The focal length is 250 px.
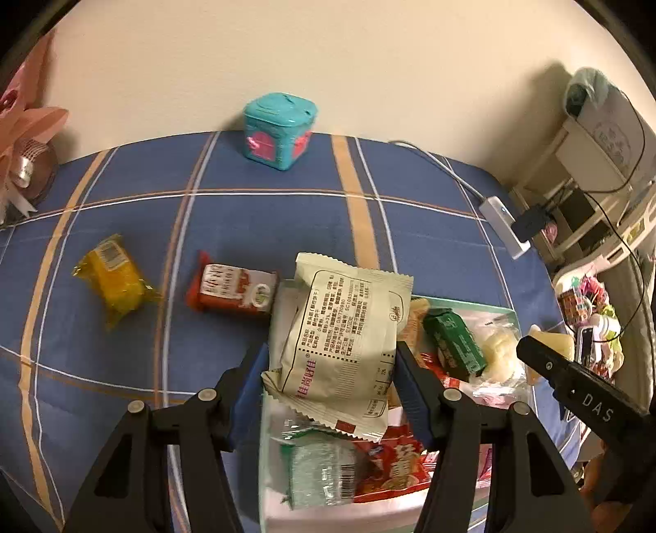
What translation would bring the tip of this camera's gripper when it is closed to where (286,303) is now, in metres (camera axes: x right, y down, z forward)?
(-0.035, -0.016, 0.088)

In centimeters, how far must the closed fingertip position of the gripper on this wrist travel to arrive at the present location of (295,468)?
10.6

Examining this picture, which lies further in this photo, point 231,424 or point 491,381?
point 491,381

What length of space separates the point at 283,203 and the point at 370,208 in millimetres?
111

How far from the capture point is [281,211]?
0.278 metres

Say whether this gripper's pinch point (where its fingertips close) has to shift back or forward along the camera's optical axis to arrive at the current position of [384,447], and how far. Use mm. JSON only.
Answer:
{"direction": "forward", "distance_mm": 21}

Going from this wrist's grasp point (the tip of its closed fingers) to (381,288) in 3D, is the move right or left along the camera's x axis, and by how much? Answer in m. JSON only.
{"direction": "right", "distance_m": 0.028}

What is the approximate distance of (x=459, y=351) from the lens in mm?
205

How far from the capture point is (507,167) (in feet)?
1.528

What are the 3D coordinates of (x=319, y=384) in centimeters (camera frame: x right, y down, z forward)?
(-0.3, 4.5, 10.3)

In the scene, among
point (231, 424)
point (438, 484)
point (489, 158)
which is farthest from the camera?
point (489, 158)

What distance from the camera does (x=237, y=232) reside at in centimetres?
25.4

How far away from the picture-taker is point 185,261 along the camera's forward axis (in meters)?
0.227

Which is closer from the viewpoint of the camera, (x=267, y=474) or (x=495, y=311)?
(x=267, y=474)

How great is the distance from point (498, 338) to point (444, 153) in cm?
40.3

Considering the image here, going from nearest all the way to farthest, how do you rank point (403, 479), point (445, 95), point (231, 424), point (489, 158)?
point (231, 424)
point (403, 479)
point (445, 95)
point (489, 158)

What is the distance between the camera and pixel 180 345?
193mm

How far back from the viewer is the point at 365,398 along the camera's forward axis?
0.103 metres

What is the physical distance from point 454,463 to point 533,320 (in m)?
0.396

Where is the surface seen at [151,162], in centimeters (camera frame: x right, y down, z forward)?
(-26.1, -17.8, 27.8)

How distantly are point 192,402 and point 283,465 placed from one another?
14.8 centimetres

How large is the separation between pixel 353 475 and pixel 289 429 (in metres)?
0.062

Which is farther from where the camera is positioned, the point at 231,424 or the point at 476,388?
the point at 476,388

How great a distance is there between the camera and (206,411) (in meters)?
0.066

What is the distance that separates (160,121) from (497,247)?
601 millimetres

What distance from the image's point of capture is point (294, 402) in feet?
0.334

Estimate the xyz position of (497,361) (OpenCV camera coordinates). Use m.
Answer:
(0.175, 0.081, 0.206)
